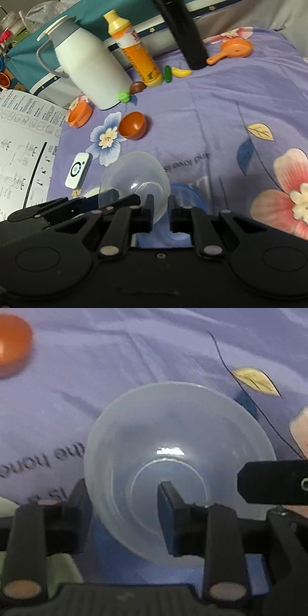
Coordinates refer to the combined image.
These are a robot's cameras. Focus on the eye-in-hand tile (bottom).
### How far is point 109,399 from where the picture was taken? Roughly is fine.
Close to 12 in.

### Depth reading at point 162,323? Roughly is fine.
Somewhere near 14 in.

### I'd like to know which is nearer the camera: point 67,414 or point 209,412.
Point 209,412.

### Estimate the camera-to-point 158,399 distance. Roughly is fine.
It's 6 in away.

